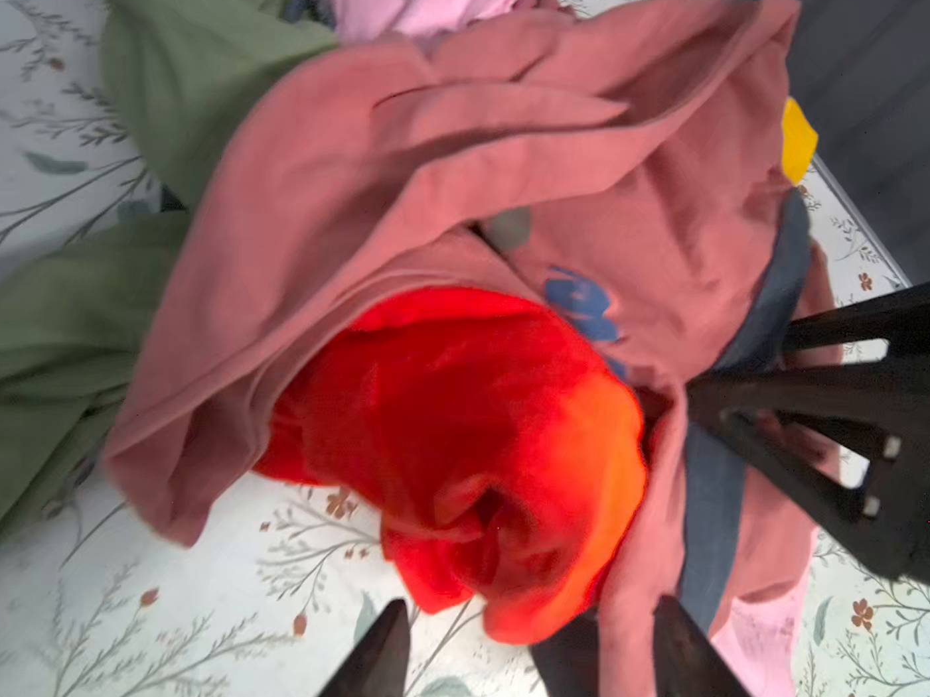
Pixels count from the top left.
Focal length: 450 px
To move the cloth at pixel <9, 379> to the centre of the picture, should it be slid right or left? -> Right
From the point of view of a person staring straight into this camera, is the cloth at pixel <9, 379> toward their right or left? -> Right
